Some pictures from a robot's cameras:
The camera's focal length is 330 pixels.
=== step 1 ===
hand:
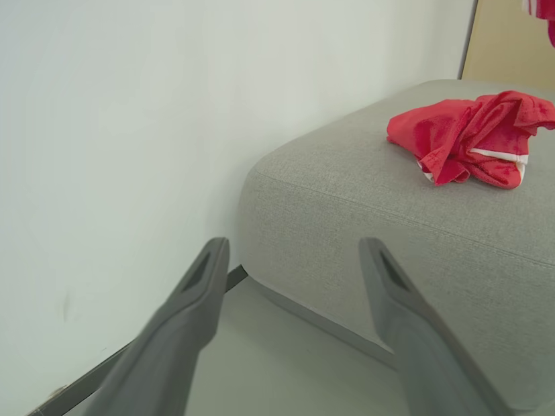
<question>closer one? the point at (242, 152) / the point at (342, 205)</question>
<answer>the point at (342, 205)</answer>
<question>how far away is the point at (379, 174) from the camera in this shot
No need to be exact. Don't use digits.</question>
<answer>forty-seven centimetres</answer>
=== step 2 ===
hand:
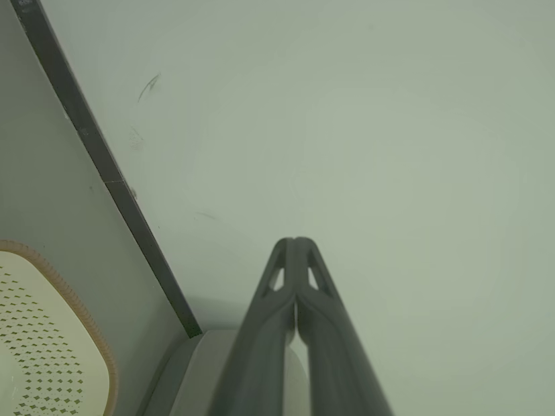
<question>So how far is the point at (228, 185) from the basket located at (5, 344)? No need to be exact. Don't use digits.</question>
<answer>thirty-nine centimetres</answer>
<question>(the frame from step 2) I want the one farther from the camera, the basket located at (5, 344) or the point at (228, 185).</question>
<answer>the point at (228, 185)</answer>
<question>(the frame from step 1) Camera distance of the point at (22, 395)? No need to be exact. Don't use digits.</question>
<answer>fifty centimetres</answer>
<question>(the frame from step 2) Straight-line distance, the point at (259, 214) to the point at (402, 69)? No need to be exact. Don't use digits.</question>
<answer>thirty-five centimetres</answer>
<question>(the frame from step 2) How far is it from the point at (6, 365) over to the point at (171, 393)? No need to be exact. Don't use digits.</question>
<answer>twenty-nine centimetres</answer>
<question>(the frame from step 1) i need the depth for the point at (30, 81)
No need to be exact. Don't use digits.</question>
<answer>thirty-eight centimetres</answer>
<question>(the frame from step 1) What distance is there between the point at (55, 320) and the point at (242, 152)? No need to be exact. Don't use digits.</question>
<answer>forty-two centimetres</answer>
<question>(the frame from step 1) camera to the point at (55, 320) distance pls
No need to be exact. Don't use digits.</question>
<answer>fifty centimetres</answer>
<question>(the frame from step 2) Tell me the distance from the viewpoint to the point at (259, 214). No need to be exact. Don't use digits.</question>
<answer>sixty-three centimetres</answer>
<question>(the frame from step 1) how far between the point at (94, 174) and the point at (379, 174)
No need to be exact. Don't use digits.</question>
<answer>forty-one centimetres</answer>
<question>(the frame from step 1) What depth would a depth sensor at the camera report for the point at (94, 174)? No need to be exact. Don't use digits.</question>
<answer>forty-seven centimetres</answer>
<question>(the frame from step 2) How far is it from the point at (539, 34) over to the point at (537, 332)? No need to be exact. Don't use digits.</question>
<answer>fifty-four centimetres</answer>
